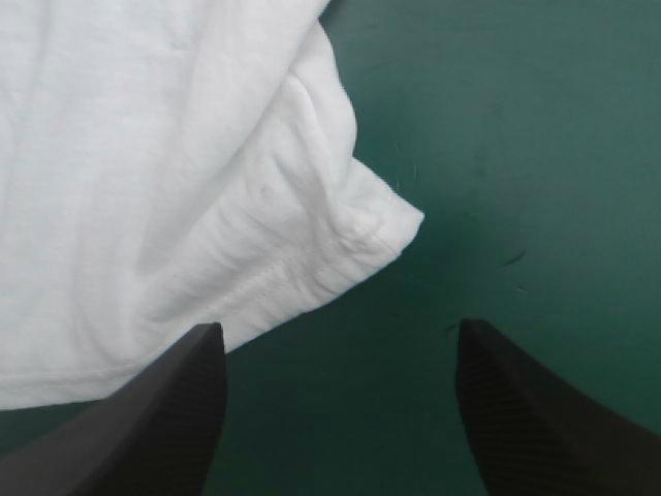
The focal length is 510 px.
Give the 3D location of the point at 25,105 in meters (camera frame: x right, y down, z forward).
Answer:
(-0.094, -0.037, 0.159)

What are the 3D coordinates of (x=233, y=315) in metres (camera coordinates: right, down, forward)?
(-0.031, 0.030, 0.166)

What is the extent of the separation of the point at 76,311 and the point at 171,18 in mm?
99

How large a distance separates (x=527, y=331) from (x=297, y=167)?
0.307ft

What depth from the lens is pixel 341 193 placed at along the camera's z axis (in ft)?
0.526

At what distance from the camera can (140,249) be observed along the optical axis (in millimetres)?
164

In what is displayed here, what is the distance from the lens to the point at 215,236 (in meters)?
0.161

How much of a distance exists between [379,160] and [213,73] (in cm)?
5.8

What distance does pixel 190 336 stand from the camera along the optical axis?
0.110m

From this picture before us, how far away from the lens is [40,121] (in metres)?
0.160

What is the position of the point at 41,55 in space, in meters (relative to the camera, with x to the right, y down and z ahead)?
(-0.088, -0.052, 0.158)

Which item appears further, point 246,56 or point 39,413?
point 39,413

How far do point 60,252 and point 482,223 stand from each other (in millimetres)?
137

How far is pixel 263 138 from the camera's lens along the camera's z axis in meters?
0.158

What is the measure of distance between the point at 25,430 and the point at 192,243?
0.099 m

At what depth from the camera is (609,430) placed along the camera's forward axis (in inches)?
2.91

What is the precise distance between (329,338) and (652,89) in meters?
0.128

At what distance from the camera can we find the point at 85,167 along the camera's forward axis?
0.528 feet

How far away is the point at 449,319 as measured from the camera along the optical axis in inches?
6.76
